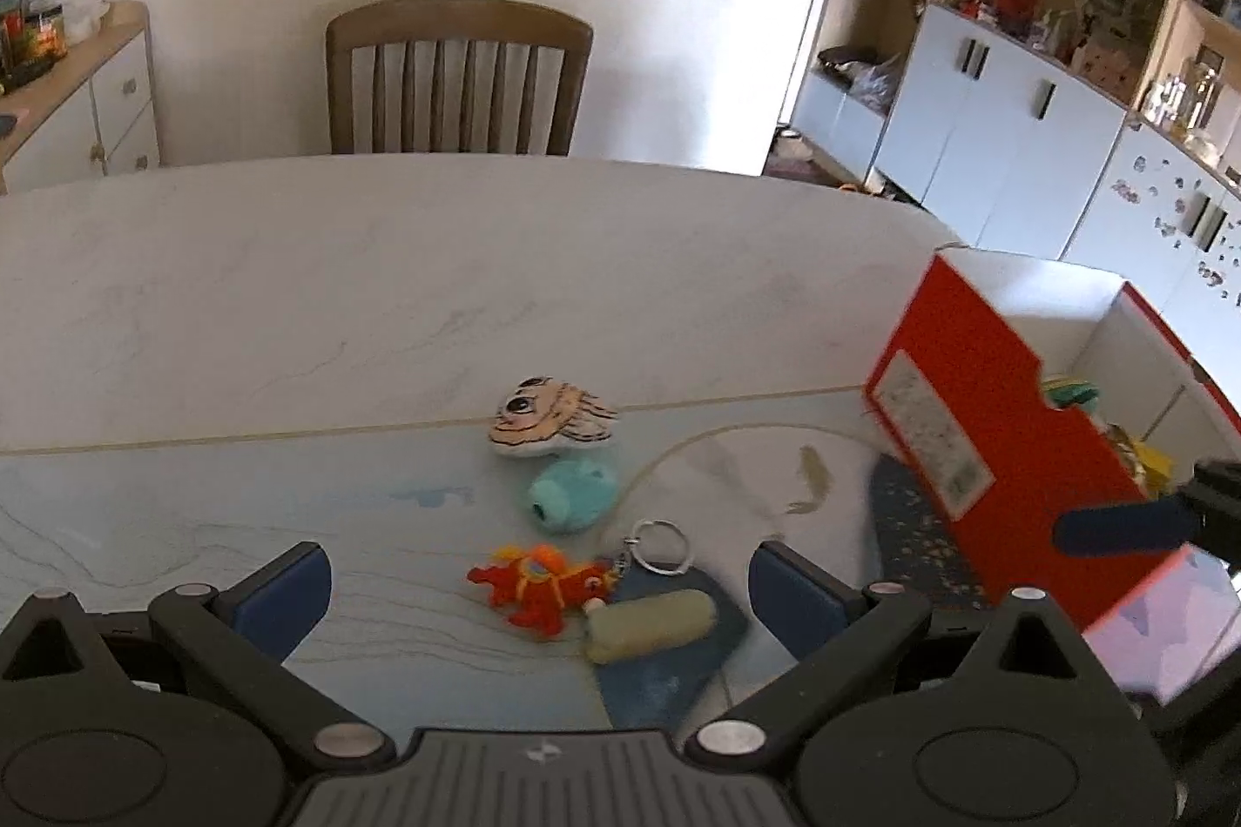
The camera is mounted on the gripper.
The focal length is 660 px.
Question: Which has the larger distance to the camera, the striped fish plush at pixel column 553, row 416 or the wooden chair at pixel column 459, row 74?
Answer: the wooden chair

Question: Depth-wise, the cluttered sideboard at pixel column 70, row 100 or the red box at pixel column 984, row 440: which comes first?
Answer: the red box

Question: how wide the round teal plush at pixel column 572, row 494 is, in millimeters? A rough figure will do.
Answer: 39 millimeters

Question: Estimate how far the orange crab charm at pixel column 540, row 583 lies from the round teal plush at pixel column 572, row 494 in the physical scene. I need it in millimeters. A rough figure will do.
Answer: 43 millimeters

